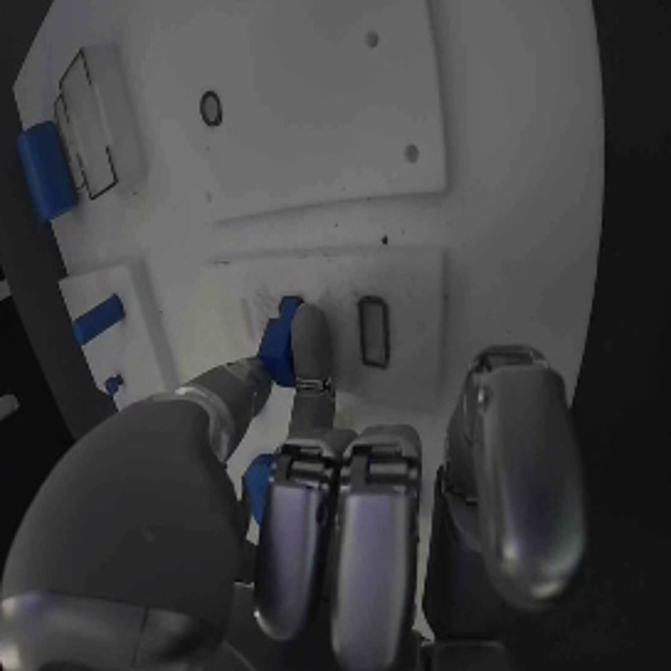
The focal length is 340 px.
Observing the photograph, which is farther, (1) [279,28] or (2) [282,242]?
(2) [282,242]

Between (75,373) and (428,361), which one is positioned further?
(75,373)

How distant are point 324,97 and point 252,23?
0.122 ft

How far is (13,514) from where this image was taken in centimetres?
70.5

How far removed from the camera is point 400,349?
0.13 metres

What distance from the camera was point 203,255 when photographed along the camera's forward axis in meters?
0.17

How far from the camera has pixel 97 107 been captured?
138 mm

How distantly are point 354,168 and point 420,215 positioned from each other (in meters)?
0.03

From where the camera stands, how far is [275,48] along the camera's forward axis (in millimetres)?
106

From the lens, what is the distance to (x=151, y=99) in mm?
145

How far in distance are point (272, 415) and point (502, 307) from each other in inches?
5.02

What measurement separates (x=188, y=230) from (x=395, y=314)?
0.12 meters

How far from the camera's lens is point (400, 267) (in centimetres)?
11.8

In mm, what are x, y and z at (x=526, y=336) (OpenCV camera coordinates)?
(68, -2, 113)

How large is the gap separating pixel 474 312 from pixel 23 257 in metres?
0.52

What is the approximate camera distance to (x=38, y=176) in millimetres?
170

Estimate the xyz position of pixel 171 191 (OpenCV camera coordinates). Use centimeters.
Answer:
(-8.5, -6.6, 16.3)

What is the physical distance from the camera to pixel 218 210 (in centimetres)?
14.5

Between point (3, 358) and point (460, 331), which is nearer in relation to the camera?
point (460, 331)

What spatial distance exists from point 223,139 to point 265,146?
0.02m

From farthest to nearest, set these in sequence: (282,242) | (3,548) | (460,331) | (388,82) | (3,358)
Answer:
(3,358) > (3,548) > (282,242) > (460,331) > (388,82)

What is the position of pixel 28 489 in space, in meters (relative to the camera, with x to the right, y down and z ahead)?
(-1.055, 0.411, 0.776)

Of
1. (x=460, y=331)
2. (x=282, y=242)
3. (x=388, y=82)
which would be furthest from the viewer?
(x=282, y=242)
